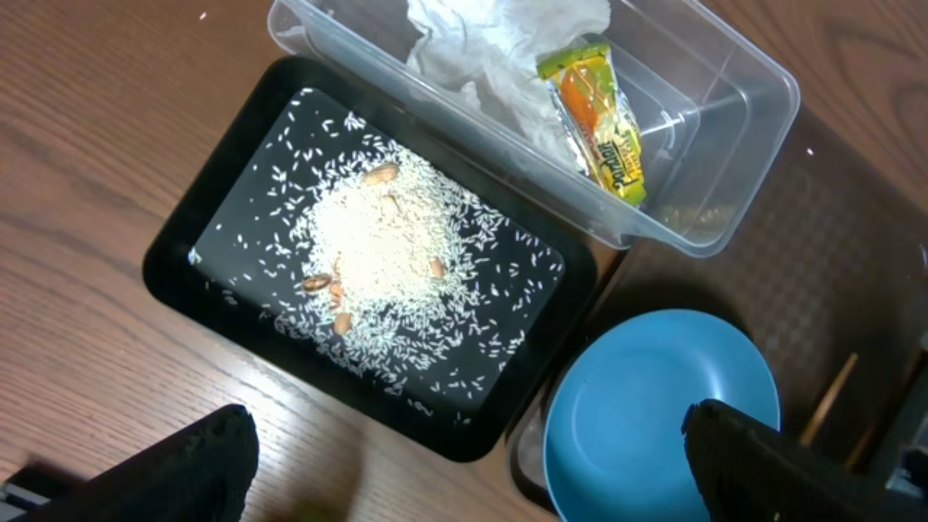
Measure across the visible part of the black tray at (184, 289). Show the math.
True span ≈ 29.4 cm
Edge pixels: (209, 160), (549, 363)
Span in pixels = √((549 − 209)² + (363 − 160)²) = 396 px
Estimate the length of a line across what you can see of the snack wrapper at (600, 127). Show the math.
True span ≈ 5.1 cm
Edge pixels: (570, 138), (632, 116)
Span in pixels = √((632 − 570)² + (138 − 116)²) = 66 px
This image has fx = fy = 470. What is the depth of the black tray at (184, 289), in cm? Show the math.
Depth = focal length × true span / span in pixels = 470 × 29.4 / 396 = 34.9 cm
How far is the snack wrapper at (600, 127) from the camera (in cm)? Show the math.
Depth = focal length × true span / span in pixels = 470 × 5.1 / 66 = 36.3 cm
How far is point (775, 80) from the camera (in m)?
0.297
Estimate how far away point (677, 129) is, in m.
0.389
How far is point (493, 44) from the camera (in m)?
0.322
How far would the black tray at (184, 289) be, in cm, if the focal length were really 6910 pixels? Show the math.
Depth = focal length × true span / span in pixels = 6910 × 29.4 / 396 = 513.0 cm
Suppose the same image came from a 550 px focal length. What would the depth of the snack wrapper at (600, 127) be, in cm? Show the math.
Depth = focal length × true span / span in pixels = 550 × 5.1 / 66 = 42.5 cm
